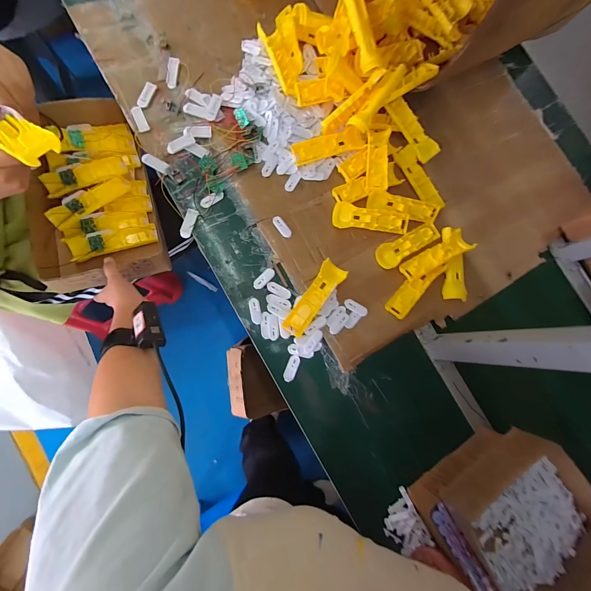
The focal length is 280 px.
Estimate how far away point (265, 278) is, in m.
0.545
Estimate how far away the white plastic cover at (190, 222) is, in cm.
54.3
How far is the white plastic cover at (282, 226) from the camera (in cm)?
56.4
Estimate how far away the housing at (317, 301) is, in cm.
54.0
